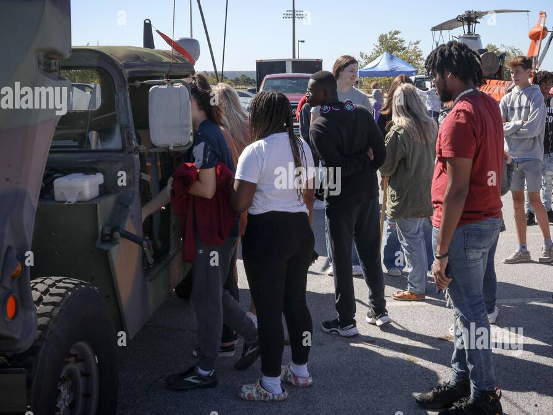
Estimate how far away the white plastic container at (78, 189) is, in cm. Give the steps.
Edge pixels: (53, 184), (103, 183)
Real size ≈ 26.0 cm
Apparent size = √((103 − 53)² + (184 − 183)²) = 50 px
Focal length ≈ 640 px
Depth = focal length × real size ÷ apparent size = 640 × 26.0 ÷ 50 = 332.8 cm
